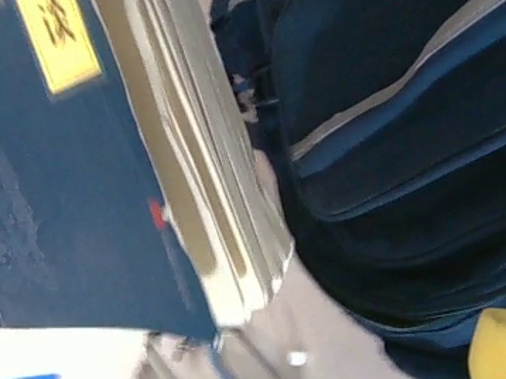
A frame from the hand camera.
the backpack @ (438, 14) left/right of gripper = right
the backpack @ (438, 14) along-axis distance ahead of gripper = 17 centimeters
